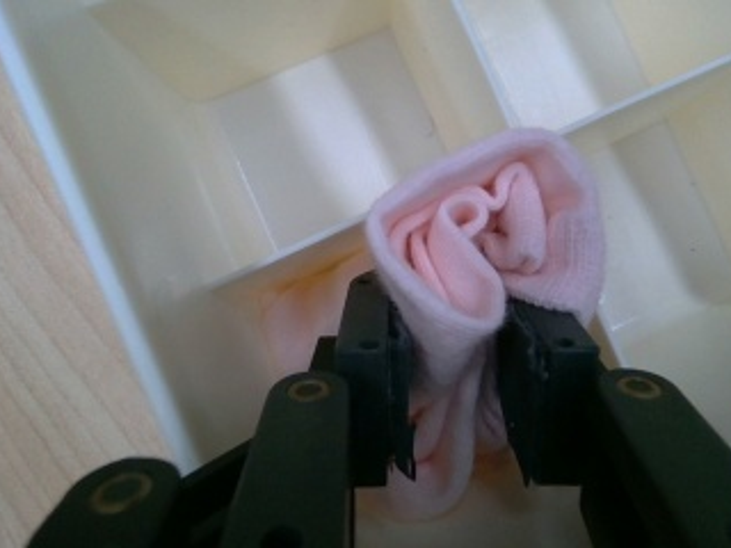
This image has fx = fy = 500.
(1) how far apart the surface at (110, 332) and the white divided tray at pixel (298, 147)
Answer in centimeters.
Solution: approx 7.3 cm
(2) How far into the scene is the white divided tray at pixel (298, 147), counting from the camera, in centimeters?
Solution: 14.1 cm from the camera.
(3) I'd like the distance from the camera to the surface at (74, 186). Answer in centimeters.
Solution: Approximately 6.4 cm.
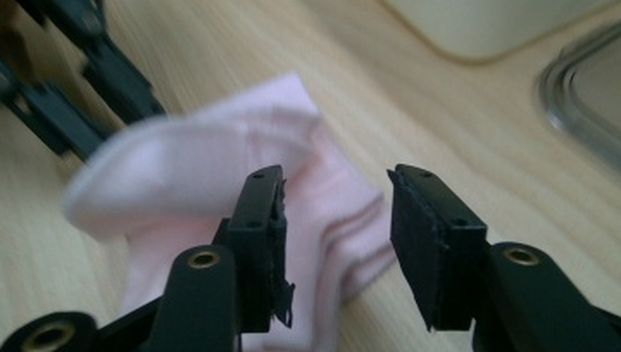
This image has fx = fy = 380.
(4) how far apart the pink sock at pixel (200, 169) and the surface at (425, 107)
Answer in centimeters.
Solution: approx 10.9 cm
(5) How far into the scene is the pink sock at pixel (200, 169), counting from the camera, in centimeters?
Solution: 11.4 cm from the camera.
(6) I'd like the distance from the camera to the surface at (432, 259). Answer in centimeters.
Solution: Approximately 7.3 cm.
